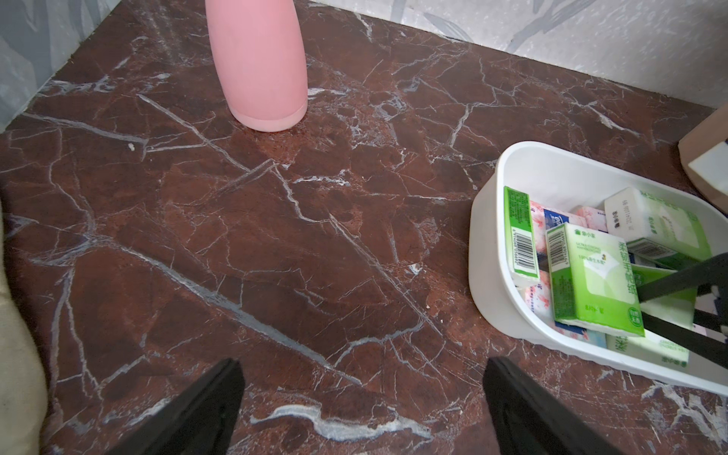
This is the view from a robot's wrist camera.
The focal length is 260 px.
Measured along the approach axis, the fingertips are short of the box seen at <486, 276> by 97 mm.
To line up with the jumbled packets seen at <520, 236>, the gripper must shift right.
Lining my fingers up with the box seen at <486, 276> takes a sideways move of 96 mm right.
For the fingertips to be even with the jumbled packets seen at <520, 236>, the arm must advance 113 mm.
